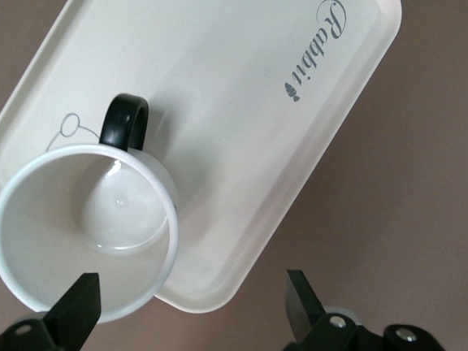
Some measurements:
> Relative to the cup, does the gripper go toward or away from it when sliding slightly left in the camera's view?
Toward.
> With y measured upward from the image's bottom edge, which of the cup or the black loop handle comes first when sorting by y ascending?
The cup.
> If we cropped this photo down to only its right half, would the cup still be in it?
No.
